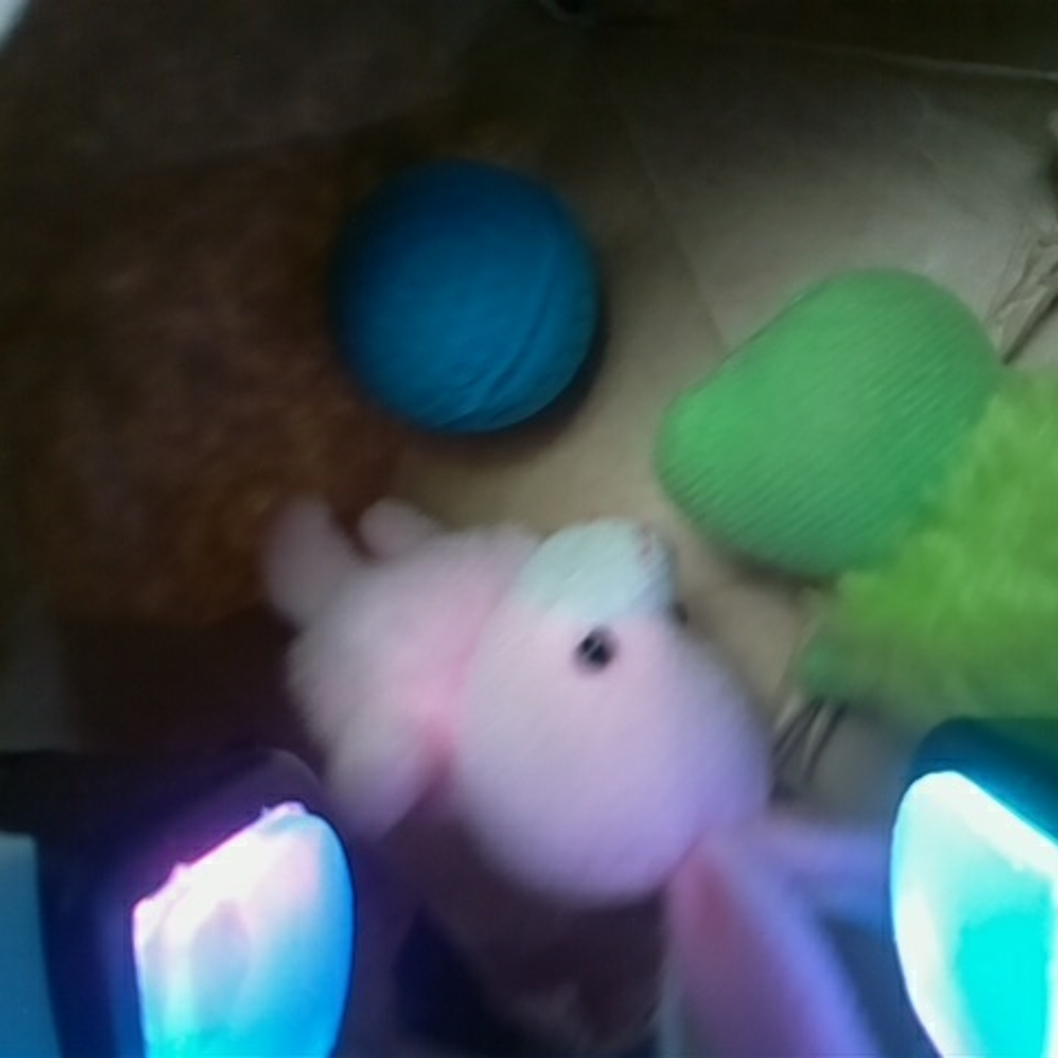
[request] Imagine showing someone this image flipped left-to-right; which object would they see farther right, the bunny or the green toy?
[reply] the bunny
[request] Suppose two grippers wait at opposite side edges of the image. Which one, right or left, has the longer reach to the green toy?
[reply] left
